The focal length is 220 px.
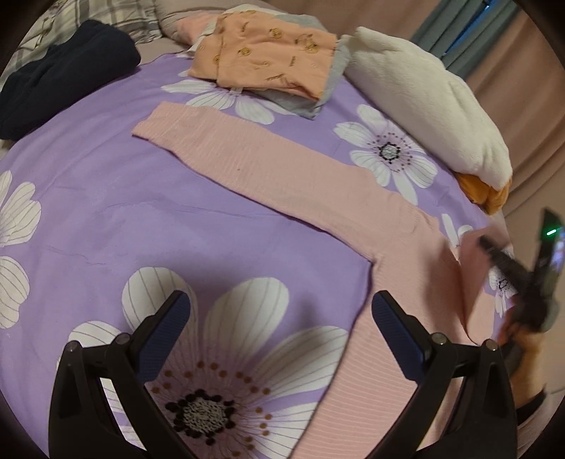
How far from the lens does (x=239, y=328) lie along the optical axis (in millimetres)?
155

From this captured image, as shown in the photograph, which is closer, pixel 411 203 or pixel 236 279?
pixel 236 279

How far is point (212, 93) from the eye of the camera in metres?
0.281

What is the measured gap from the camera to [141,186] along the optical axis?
173 mm

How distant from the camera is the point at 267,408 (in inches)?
5.05

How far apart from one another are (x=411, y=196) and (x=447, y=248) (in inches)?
4.94

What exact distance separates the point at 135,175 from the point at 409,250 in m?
0.355

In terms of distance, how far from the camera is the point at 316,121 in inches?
13.83

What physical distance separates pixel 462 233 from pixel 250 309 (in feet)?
1.712

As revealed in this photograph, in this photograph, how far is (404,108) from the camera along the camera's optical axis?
1.098 feet

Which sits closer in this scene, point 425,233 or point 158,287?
point 158,287

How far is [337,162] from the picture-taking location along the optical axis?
0.304m

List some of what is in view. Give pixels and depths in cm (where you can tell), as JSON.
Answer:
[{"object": "dark navy garment", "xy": [53, 74]}, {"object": "purple flowered bedsheet", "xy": [124, 219], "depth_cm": 15.3}, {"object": "folded orange garment", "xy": [268, 53], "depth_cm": 27.6}, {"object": "white plush toy", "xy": [424, 99], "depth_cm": 29.2}]

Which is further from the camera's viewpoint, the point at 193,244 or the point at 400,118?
the point at 400,118

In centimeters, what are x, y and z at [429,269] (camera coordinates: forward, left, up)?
(27.7, -22.6, -5.8)

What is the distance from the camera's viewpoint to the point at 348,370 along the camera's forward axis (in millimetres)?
163

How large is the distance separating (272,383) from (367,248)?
0.180 m

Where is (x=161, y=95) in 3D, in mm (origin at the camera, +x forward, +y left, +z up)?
(238, 183, 205)
